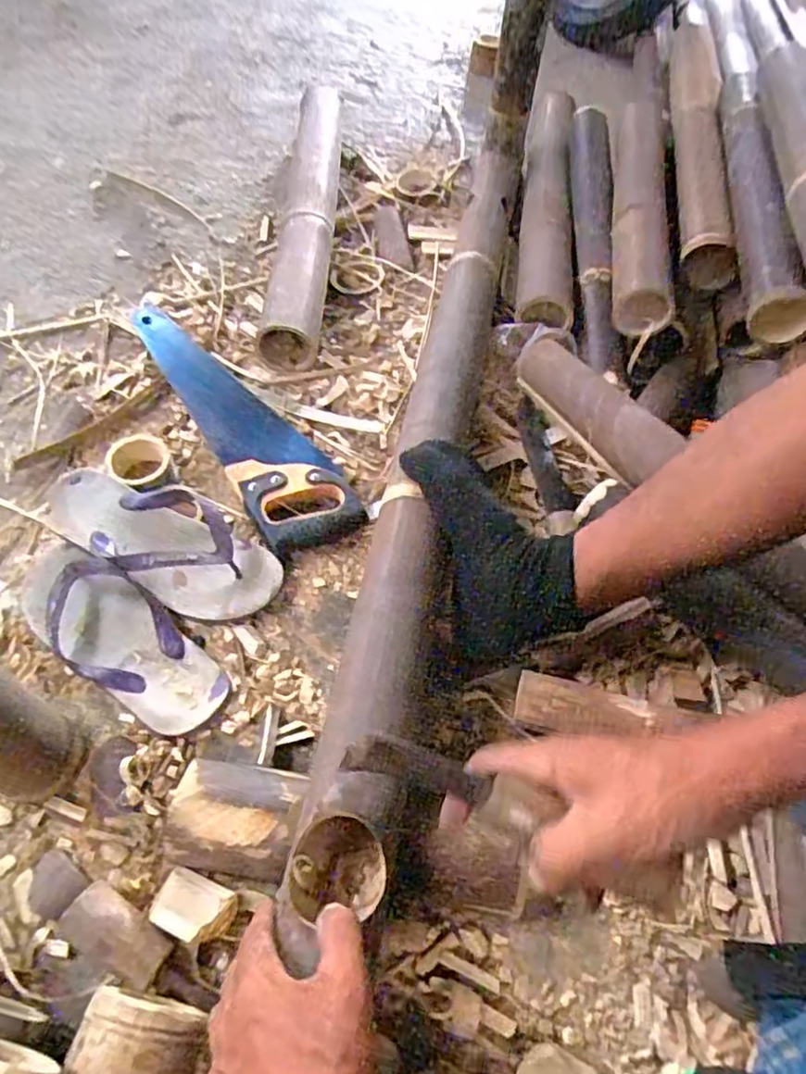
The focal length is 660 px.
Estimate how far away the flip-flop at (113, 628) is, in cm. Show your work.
Edge pixels: (34, 564), (205, 723)
Real size ≈ 22.2 cm
Apparent size = √((205 - 34)² + (723 - 564)²) = 233 px
Depth = focal length × real size / apparent size = 660 × 22.2 / 233 = 62.9 cm
